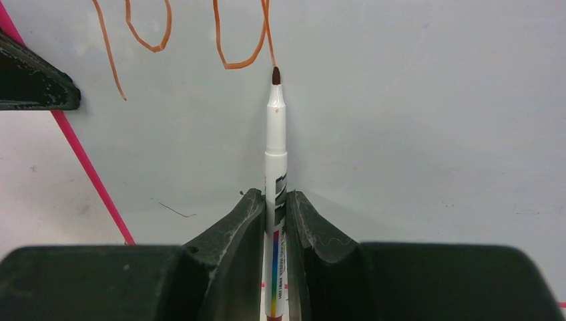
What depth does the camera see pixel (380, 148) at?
About 5.5 in.
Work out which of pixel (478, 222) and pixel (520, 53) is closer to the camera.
It looks like pixel (520, 53) is nearer.
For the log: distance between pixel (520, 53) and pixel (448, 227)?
About 4.0 in.
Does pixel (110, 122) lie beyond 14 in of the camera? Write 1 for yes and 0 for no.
0
